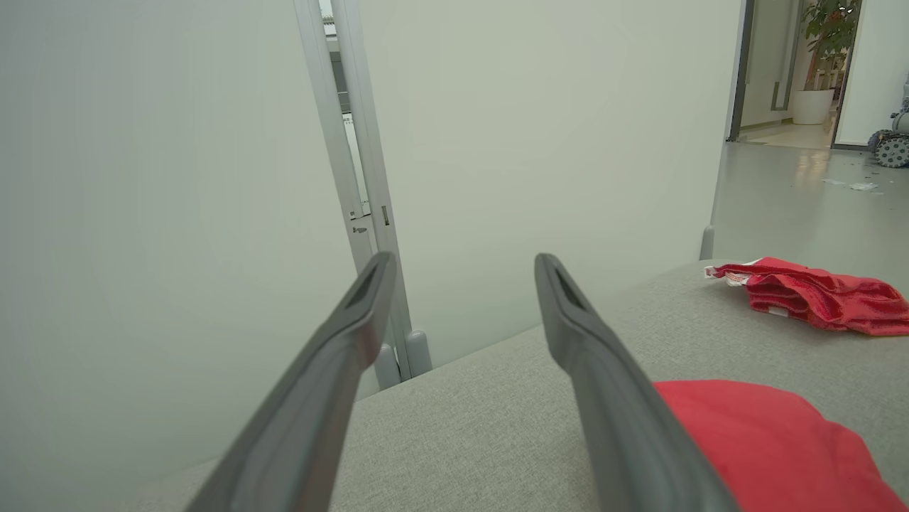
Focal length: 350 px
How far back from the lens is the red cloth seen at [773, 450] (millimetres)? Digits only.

184

